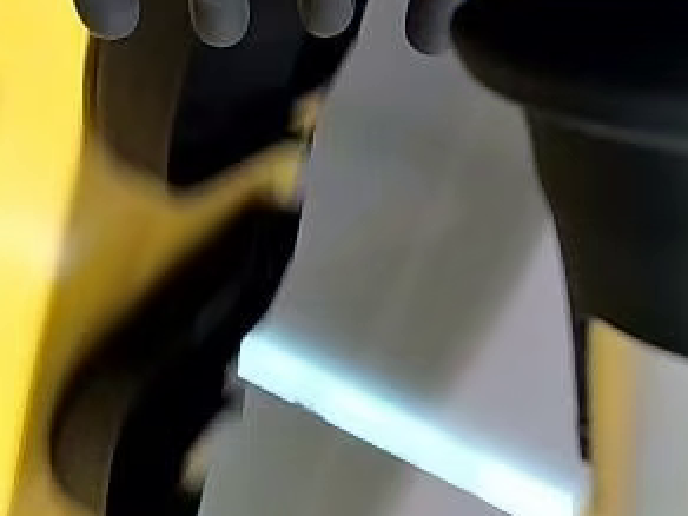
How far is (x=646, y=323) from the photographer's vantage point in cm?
6.7

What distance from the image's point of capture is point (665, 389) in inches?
2.72

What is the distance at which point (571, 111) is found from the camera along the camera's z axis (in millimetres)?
59

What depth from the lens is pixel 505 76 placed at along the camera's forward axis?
0.062 m

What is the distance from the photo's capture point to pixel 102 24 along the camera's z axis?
169 millimetres

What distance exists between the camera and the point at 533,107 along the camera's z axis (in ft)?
0.202

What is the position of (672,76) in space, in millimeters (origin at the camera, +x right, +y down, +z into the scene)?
(22, -13, 53)

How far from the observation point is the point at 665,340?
6.7cm

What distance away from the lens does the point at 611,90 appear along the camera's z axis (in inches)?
2.18

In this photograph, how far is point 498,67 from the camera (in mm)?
62
